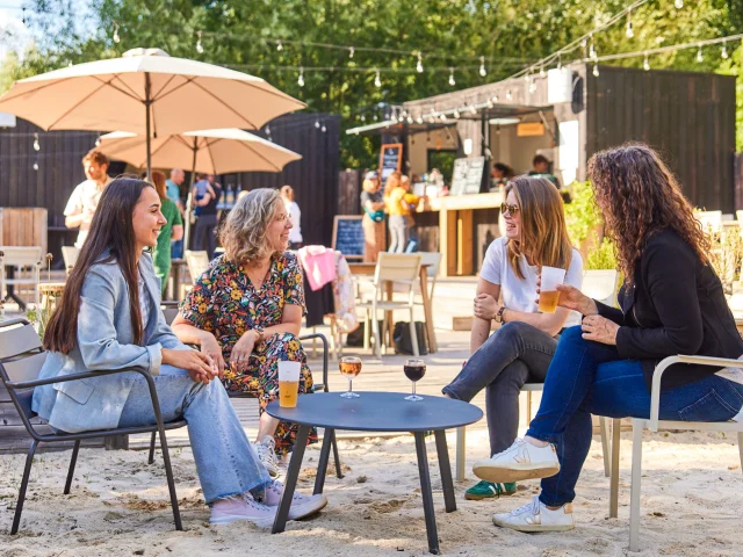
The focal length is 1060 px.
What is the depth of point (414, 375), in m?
3.69
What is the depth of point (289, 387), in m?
3.38
